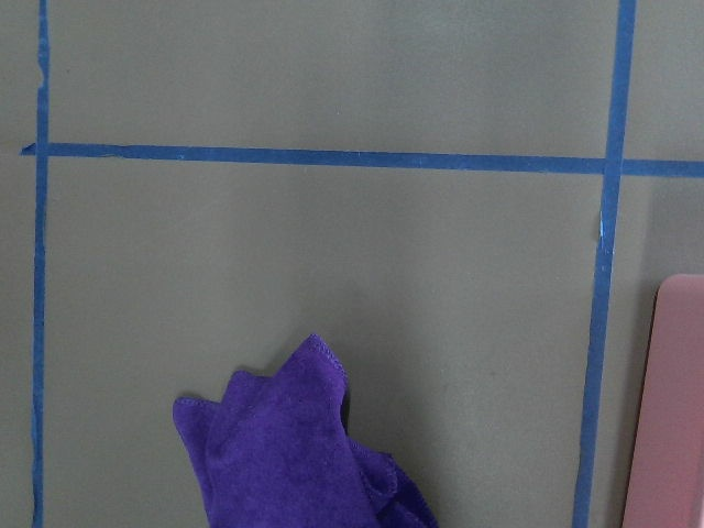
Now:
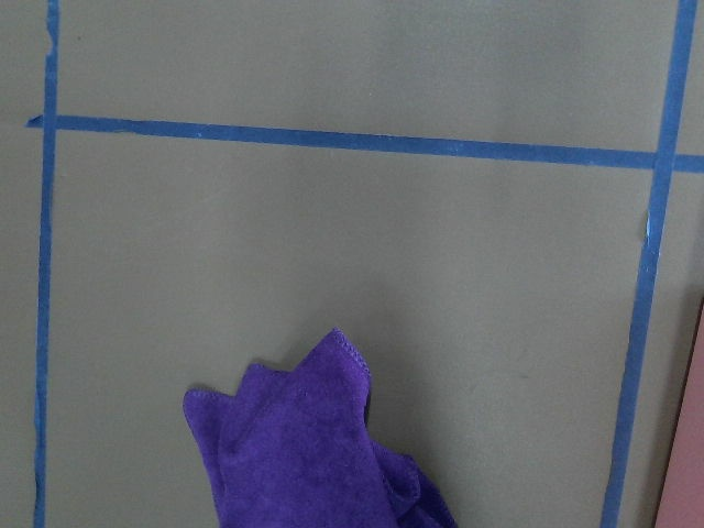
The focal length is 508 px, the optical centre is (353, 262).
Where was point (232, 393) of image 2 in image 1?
[218, 399]
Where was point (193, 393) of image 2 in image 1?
[181, 401]
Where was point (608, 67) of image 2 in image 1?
[557, 81]
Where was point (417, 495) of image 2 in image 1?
[395, 490]
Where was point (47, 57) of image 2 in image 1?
[39, 90]
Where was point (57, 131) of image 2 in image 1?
[49, 158]
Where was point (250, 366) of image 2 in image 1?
[234, 373]
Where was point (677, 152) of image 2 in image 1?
[624, 157]
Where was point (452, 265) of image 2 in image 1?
[422, 270]
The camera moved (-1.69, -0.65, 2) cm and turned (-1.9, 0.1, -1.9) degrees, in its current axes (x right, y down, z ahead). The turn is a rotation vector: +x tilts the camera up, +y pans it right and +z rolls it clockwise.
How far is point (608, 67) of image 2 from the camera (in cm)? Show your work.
Same point in image 1: (557, 81)
Lens distortion: small
Corrected for the turn = (557, 81) rotated by (1.9, -0.1, 1.9) degrees = (565, 69)
Shift in x = 565 − 608 = -43 px
Pixels from centre = 565 − 353 = 212 px
Depth = (focal length × move right − pixels from centre × move ahead) / shift = (508 × (-1.69) − 212 × 2) / (-43) = (-858.52 − 424) / (-43) = -1282.52 / (-43) = 29.8 cm
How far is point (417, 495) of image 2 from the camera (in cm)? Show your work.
Same point in image 1: (395, 490)
Lens distortion: small
Corrected for the turn = (395, 490) rotated by (1.9, -0.1, 1.9) degrees = (386, 471)
Shift in x = 386 − 417 = -31 px
Pixels from centre = 386 − 353 = 33 px
Depth = (focal length × move right − pixels from centre × move ahead) / shift = (508 × (-1.69) − 33 × 2) / (-31) = (-858.52 − 66) / (-31) = -924.52 / (-31) = 29.8 cm
